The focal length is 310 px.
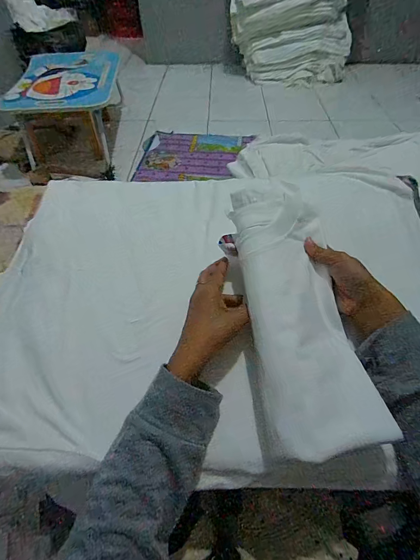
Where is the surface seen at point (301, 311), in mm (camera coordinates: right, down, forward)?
(109, 38, 364)

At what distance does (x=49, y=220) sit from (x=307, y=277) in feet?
1.316

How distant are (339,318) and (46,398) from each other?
36.6 cm

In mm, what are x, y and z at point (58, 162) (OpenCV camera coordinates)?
(-620, -482, 1252)

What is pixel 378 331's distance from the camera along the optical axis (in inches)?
14.15

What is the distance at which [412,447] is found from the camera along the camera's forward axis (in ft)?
1.071

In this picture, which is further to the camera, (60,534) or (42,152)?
(42,152)

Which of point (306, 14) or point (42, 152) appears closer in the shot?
point (42, 152)

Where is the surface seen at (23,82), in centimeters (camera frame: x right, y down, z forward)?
(-70.3, -74.6, 115.5)

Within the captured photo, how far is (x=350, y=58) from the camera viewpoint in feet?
5.577

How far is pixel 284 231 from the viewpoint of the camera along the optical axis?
15.91 inches

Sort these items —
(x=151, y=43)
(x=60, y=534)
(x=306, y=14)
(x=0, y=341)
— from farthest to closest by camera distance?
(x=151, y=43), (x=306, y=14), (x=0, y=341), (x=60, y=534)

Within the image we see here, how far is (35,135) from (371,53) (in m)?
1.589

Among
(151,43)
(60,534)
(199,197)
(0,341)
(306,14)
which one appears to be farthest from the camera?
(151,43)

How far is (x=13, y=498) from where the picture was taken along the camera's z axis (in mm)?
295

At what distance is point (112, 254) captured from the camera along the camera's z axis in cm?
47.4

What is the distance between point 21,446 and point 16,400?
52 millimetres

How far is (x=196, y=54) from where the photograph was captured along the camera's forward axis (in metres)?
1.829

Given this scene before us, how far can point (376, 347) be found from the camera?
359 millimetres

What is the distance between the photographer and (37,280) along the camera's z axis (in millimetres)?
430

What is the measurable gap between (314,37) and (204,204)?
172.7cm

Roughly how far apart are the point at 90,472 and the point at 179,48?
2279 millimetres

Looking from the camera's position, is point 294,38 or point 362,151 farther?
point 294,38
